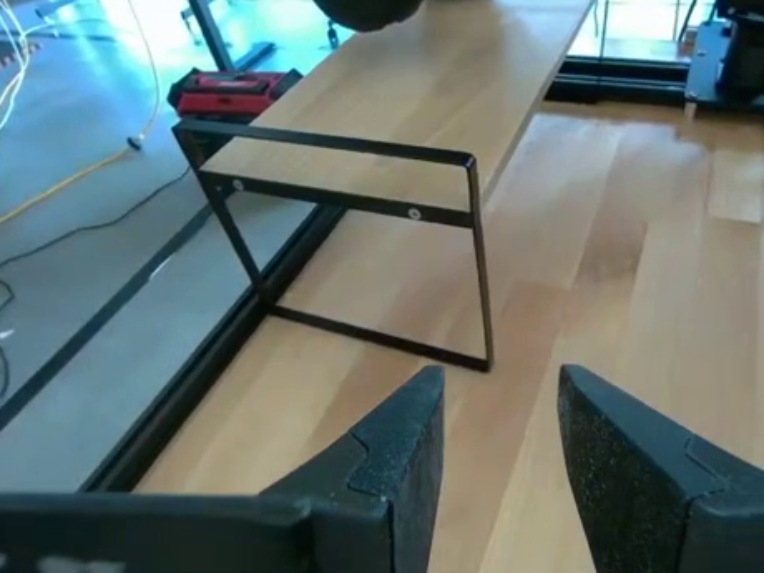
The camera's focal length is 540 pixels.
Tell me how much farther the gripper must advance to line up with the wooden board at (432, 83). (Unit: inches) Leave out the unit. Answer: 13.3
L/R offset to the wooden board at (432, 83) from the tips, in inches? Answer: 1.0 left
